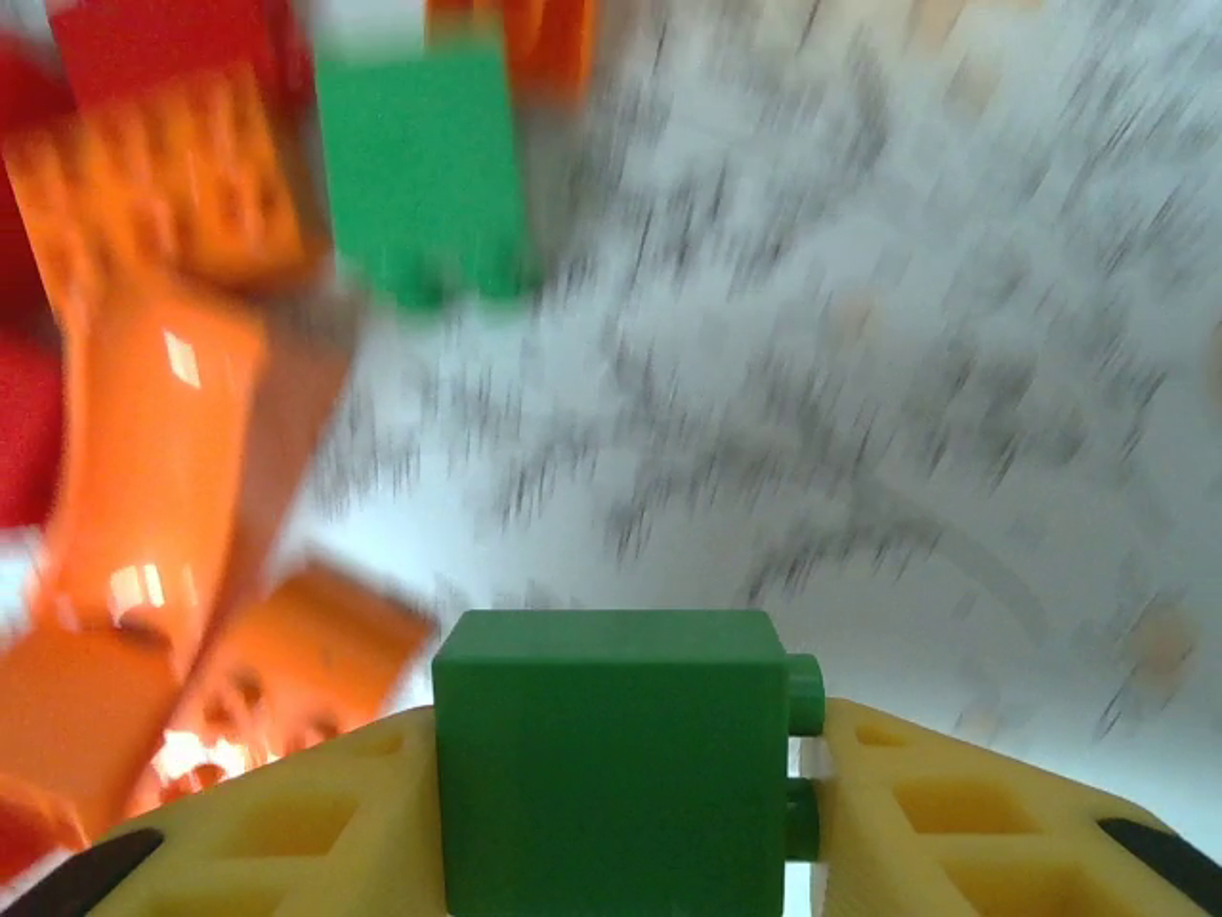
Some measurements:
### The gripper is over the green lego at (613, 744) and must go to the orange brick at (180, 176). Which way across the image should it move, right or left?
left

### Suppose each object is pasted where the other one was. Is the green lego at (613, 744) now to the right or left of the orange brick at (180, 176)?
left

### Does reaching the orange brick at (180, 176) with the camera take a longer move than reaching the green lego at (613, 744)?
yes

